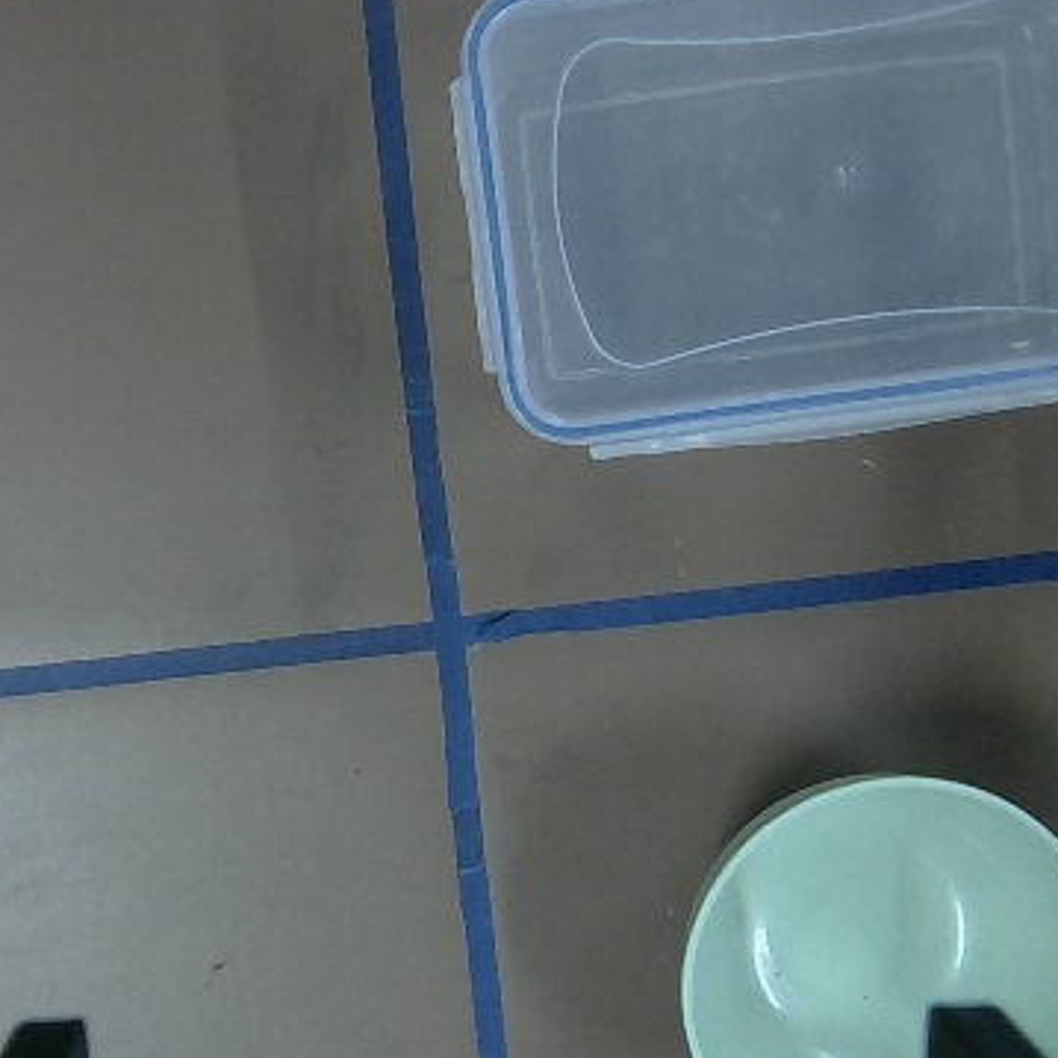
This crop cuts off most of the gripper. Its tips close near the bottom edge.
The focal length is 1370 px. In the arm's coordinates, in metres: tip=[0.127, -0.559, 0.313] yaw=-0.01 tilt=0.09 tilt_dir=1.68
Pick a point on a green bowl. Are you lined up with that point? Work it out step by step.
Green bowl: at (879, 900)
Going straight down, the gripper lands at: (446, 691)
Gap right in the picture ≈ 0.149 m
Gap up in the picture ≈ -0.076 m
Picture right, in the arm's axes = (cos(yaw), sin(yaw)) = (cos(-0.01), sin(-0.01)) = (1.000, -0.010)
Picture up, in the arm's axes = (-sin(yaw), cos(yaw)) = (0.010, 1.000)
Move = gap right × picture right + gap up × picture up = 0.149 × (1.000, -0.010) + (-0.076) × (0.010, 1.000) = (0.148, -0.077) m
Target = tip + move = (0.127, -0.559) + (0.148, -0.077) = (0.275, -0.636) m
Distance to move = √(0.148² + (-0.077)²) = 0.167 m
Lined up (within 0.02 m)? 0.167 ≥ 0.02, so no
